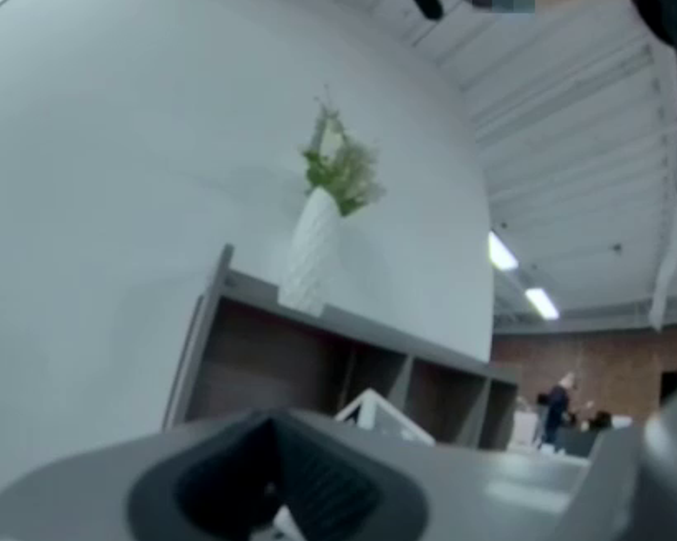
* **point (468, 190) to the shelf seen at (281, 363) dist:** 38.7 inches
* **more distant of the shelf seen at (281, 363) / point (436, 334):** point (436, 334)
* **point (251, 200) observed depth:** 16.5 inches
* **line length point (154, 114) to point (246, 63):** 11.3 inches
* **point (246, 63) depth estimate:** 19.1 inches
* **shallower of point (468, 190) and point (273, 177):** point (273, 177)
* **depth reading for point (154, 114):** 13.2 inches
